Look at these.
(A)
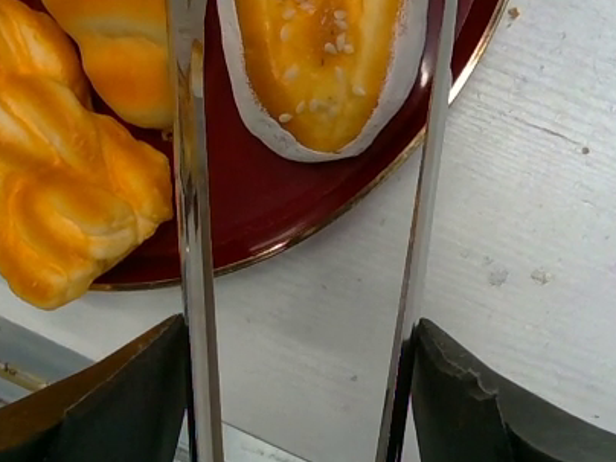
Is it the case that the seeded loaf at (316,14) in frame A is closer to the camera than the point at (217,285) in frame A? Yes
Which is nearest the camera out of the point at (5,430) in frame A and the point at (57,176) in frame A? The point at (5,430) in frame A
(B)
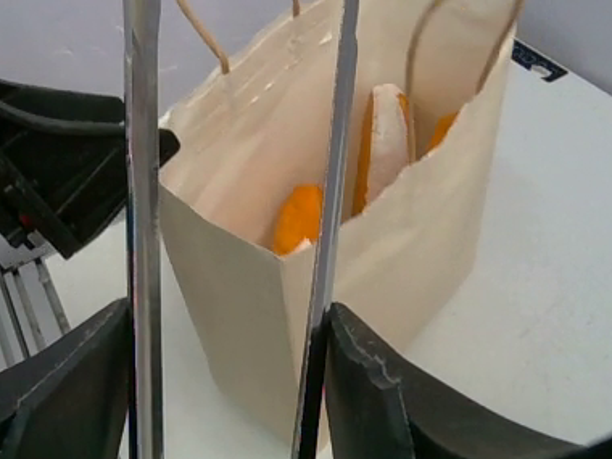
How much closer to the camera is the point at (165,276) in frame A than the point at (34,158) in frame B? 68 millimeters
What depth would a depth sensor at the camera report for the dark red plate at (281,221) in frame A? About 226 millimeters
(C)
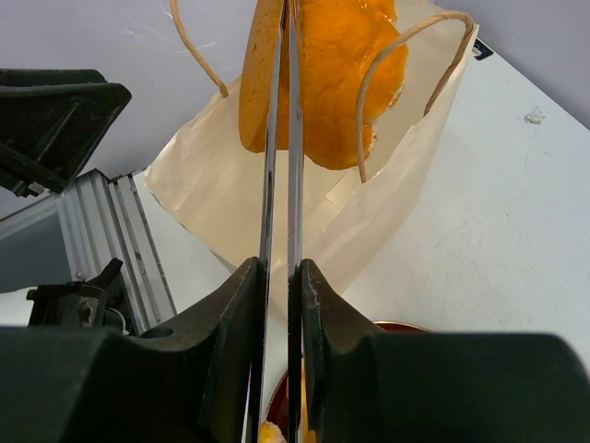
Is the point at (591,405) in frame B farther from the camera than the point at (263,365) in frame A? Yes
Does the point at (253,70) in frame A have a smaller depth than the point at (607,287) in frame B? Yes
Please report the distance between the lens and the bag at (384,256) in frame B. About 410 millimeters
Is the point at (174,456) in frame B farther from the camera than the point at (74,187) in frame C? No
